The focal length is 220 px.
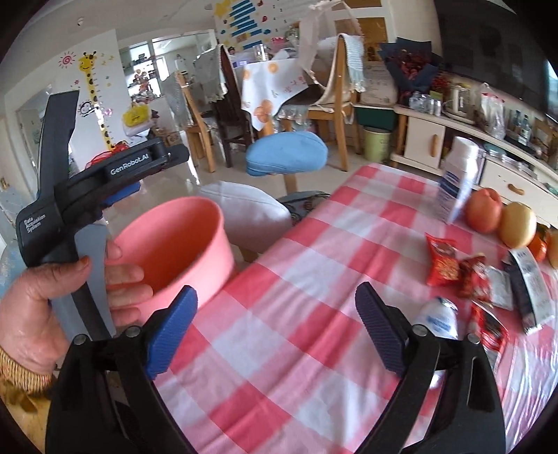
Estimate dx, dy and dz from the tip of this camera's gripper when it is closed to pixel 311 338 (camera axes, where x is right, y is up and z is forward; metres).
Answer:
(0.034, -0.071, 0.058)

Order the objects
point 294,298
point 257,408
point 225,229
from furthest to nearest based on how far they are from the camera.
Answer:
point 225,229 → point 294,298 → point 257,408

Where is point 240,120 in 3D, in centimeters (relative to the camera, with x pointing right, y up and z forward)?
(-22.9, 70.1, 125.9)

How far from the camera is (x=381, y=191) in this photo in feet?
1.165

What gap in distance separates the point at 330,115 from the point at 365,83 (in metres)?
0.426

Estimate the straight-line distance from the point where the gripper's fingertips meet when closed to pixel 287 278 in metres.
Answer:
0.122

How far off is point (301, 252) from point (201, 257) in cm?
12.7

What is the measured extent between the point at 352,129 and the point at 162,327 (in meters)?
1.691

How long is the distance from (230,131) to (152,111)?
76.05 inches

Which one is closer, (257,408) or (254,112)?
(257,408)

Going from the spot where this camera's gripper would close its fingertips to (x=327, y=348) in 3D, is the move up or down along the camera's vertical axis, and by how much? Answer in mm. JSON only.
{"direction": "down", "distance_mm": 78}

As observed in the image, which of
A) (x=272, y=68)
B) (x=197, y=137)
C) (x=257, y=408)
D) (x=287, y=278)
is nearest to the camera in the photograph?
(x=257, y=408)

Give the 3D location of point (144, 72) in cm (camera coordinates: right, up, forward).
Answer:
(-238.5, 283.1, 255.0)

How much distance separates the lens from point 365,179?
39.6 cm

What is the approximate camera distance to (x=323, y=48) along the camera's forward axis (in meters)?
1.007

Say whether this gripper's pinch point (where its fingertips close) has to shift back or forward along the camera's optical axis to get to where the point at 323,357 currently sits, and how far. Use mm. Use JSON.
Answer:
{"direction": "forward", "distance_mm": 40}

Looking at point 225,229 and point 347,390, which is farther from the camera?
point 225,229

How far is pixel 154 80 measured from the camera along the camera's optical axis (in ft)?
9.083

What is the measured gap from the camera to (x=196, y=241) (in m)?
0.351

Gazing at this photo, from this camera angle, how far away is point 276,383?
156mm

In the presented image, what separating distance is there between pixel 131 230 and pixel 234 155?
67.80 inches

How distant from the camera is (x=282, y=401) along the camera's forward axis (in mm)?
142

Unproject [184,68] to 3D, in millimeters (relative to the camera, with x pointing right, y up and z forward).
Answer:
(-1907, 3335, 3257)

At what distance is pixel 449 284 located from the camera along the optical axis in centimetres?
18.6

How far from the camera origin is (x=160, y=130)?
8.978 ft

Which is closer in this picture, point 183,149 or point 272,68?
point 183,149

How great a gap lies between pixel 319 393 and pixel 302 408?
0.066 feet
